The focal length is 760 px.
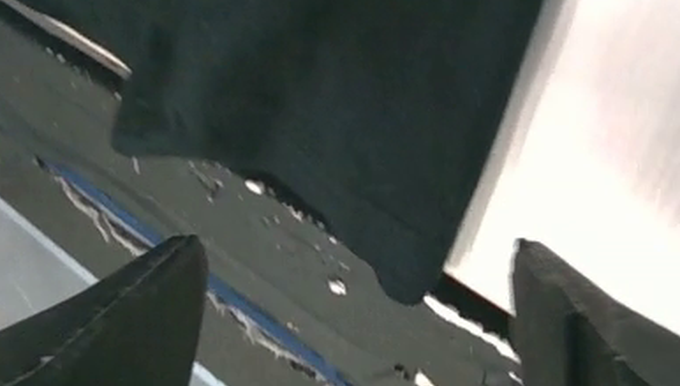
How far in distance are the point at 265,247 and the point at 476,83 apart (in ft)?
0.402

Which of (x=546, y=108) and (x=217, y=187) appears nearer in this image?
(x=546, y=108)

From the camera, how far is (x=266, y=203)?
256mm

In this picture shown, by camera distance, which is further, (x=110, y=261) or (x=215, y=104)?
(x=110, y=261)

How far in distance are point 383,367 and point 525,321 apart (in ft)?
0.443

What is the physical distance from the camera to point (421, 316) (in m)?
0.228

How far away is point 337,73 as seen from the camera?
0.194 m

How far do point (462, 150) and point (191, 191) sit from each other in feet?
0.436

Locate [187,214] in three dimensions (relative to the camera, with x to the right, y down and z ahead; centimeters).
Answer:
(-5.8, 0.8, 29.5)

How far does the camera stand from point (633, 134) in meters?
0.153

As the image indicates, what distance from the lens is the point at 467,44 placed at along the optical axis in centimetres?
16.7

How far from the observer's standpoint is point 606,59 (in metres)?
0.149

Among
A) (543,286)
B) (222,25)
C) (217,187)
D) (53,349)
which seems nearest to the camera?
(53,349)

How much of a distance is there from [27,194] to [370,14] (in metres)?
0.266

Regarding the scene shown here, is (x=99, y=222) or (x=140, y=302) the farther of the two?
(x=99, y=222)

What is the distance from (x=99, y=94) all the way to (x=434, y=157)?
16.3 centimetres

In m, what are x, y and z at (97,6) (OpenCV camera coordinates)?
(-0.083, -0.064, 0.262)

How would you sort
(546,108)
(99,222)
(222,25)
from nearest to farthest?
(546,108) < (222,25) < (99,222)

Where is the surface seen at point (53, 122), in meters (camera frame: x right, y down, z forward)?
(-0.124, -0.031, 0.335)

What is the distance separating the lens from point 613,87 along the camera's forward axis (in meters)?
0.151

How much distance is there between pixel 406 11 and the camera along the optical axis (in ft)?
0.572

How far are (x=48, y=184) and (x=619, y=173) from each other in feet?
0.929

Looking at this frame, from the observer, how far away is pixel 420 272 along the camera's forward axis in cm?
21.2
